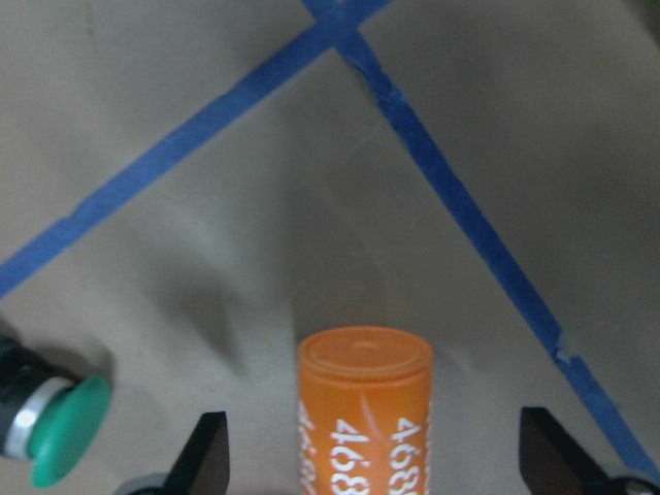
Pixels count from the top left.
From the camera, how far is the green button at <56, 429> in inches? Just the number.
6.2

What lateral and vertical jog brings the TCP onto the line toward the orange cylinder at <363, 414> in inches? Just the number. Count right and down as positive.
-0.1, -0.2

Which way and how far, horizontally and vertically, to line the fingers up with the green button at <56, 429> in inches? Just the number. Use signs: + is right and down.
-4.1, +0.0

